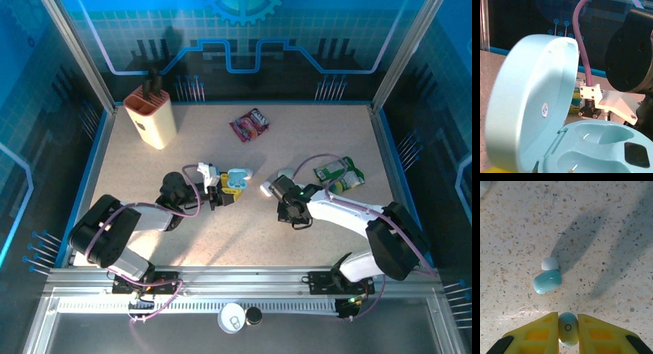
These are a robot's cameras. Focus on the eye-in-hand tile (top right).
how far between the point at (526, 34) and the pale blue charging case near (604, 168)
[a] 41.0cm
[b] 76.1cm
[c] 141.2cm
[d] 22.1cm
[b]
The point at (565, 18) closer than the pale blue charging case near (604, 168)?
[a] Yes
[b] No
[b]
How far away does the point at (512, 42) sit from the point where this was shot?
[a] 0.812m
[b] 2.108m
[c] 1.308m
[a]
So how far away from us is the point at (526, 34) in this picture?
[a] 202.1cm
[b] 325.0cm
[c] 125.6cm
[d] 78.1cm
[d]
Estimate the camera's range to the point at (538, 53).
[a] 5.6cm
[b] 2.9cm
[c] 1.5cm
[a]
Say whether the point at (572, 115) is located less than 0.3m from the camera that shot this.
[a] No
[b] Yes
[a]
